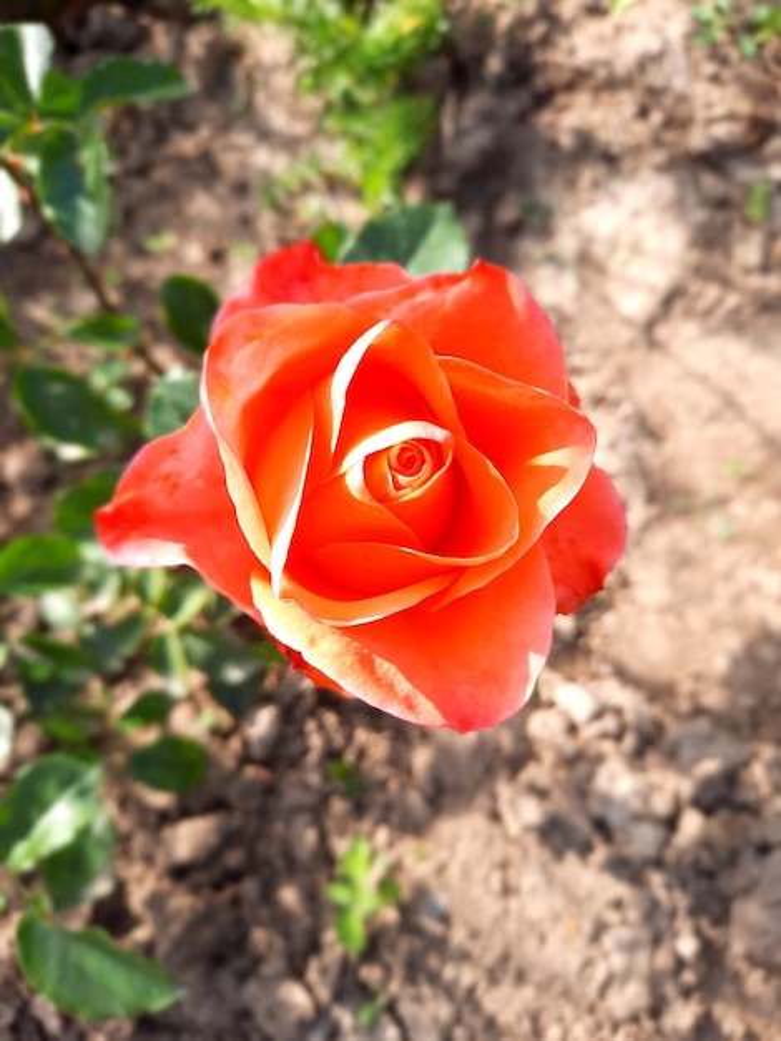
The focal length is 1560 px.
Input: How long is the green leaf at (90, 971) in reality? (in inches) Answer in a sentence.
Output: Lengthwise, the green leaf at (90, 971) comes in at around 1.8 inches.
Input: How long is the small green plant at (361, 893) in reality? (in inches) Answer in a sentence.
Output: Lengthwise, the small green plant at (361, 893) comes in at around 1.5 inches.
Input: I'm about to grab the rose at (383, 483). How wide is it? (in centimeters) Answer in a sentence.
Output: In reality, the rose at (383, 483) is 8.9 centimeters wide.
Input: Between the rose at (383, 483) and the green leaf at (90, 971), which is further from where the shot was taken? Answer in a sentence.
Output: Of the green leaf at (90, 971) and the rose at (383, 483), the one sitting further away is the green leaf.
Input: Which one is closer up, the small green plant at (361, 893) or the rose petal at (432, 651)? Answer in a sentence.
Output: Of the small green plant at (361, 893) and the rose petal at (432, 651), the camera is closer to the rose petal.
